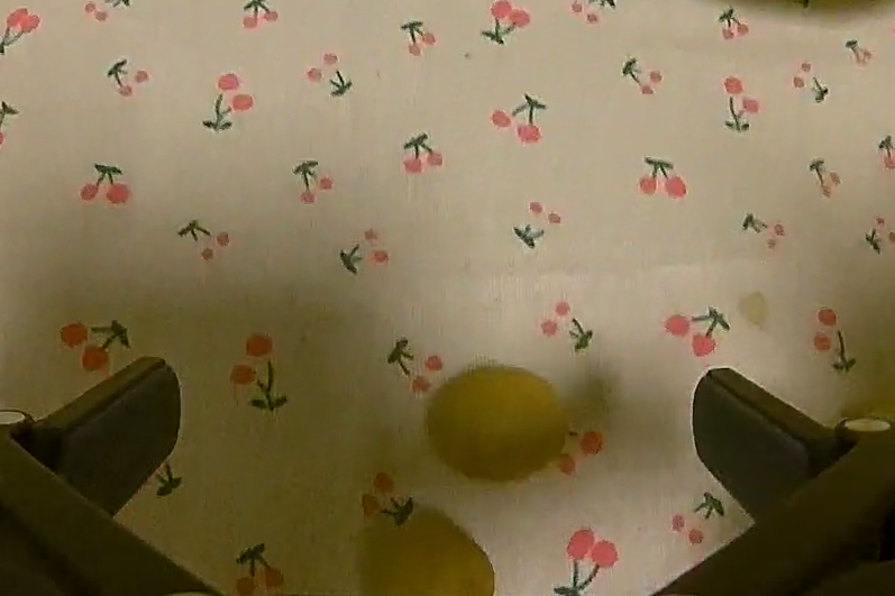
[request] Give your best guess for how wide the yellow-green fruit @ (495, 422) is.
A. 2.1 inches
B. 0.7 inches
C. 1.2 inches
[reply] C.
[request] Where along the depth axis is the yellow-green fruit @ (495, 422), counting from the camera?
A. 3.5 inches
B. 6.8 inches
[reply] B.
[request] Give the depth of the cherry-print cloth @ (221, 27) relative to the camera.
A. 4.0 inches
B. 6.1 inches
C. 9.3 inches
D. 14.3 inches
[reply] C.
